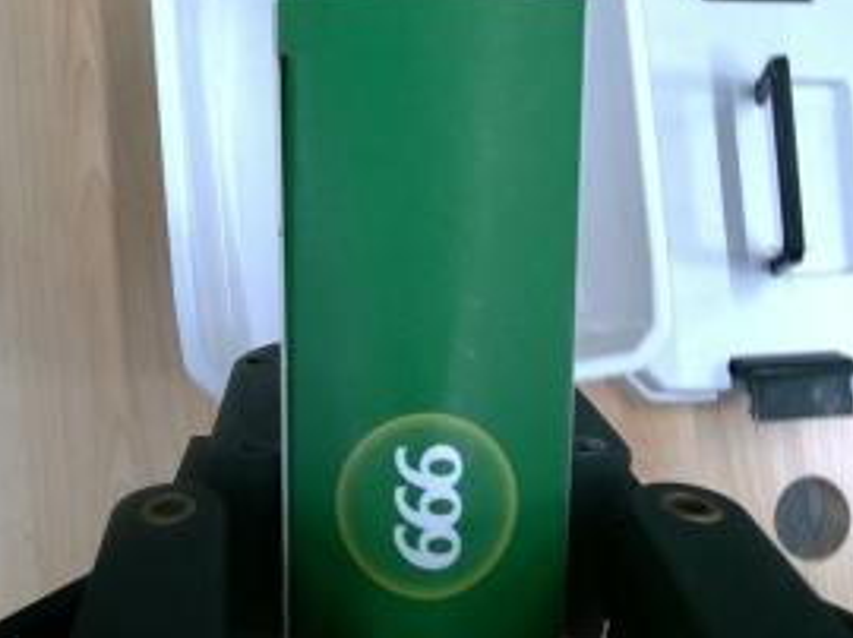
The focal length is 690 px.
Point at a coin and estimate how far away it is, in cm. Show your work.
Pixel: (813, 516)
Endpoints: (811, 478), (811, 560)
Size in pixels = 560 - 478 = 82 px
True size ≈ 4.8 cm
Depth = focal length * true size / size in pixels = 690 * 4.8 / 82 = 40.4 cm
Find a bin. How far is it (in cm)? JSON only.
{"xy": [194, 222], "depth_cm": 23.0}
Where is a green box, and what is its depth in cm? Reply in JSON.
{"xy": [431, 301], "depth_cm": 6.6}
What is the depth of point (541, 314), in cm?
6.7
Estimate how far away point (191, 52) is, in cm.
35.2
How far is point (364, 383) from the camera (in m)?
0.068
